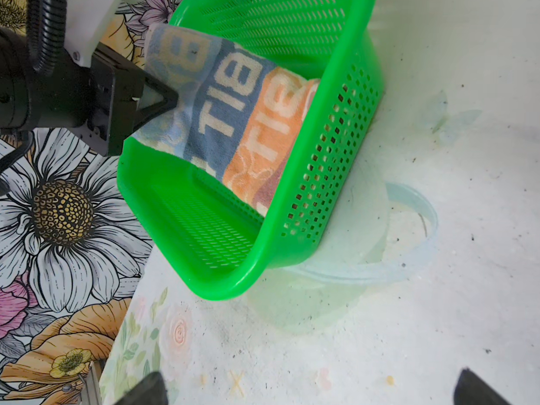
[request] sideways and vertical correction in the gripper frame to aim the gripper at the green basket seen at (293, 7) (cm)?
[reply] 1.2 cm left / 13.2 cm up
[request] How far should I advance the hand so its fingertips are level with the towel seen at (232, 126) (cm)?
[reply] around 24.8 cm
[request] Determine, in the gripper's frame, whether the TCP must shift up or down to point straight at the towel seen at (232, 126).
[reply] up
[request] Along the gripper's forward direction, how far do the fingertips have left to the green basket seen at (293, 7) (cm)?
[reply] around 27.1 cm
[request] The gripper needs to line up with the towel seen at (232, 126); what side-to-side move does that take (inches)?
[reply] 3.0 in left
